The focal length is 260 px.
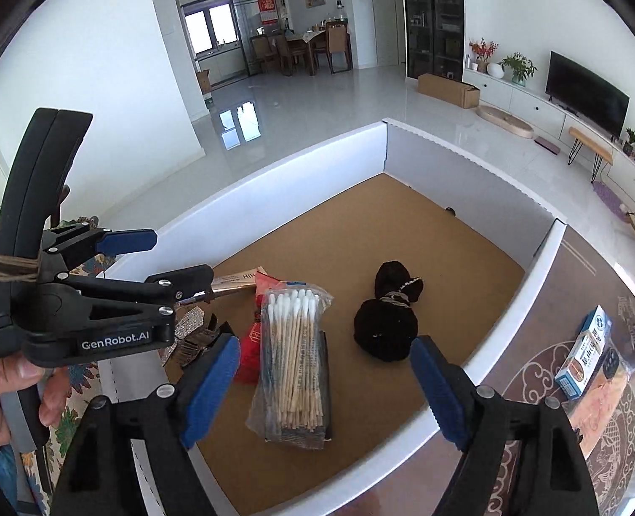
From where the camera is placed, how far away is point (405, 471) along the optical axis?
0.566ft

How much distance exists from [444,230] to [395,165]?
0.143 metres

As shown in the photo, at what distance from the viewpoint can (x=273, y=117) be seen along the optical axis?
2.226 m

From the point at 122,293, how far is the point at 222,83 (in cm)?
500.8

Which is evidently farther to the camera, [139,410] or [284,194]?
[284,194]

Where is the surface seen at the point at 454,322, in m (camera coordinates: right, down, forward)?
(0.157, 0.072, 0.262)

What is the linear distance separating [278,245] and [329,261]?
77mm

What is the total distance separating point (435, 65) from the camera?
2.152 m

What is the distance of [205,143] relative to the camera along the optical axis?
2169 mm

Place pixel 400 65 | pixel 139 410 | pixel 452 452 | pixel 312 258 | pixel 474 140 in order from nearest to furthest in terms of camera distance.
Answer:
pixel 139 410
pixel 452 452
pixel 312 258
pixel 474 140
pixel 400 65

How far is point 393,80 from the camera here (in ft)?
8.824

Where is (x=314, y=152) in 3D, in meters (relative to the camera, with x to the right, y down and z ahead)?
(-0.004, -0.145, 0.336)

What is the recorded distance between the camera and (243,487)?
178 millimetres

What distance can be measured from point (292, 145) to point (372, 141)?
1537 millimetres

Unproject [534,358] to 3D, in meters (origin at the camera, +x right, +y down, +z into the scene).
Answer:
(0.260, 0.117, 0.210)

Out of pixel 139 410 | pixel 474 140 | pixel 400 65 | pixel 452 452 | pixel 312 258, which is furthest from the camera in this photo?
pixel 400 65

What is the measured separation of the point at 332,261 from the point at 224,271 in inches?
5.86

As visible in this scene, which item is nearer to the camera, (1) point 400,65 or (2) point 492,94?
(2) point 492,94

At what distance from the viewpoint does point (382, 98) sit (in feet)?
7.364

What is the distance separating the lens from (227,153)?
74.38 inches

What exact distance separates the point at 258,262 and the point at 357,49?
4.079 m

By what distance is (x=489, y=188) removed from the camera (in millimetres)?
289

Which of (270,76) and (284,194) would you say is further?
(270,76)
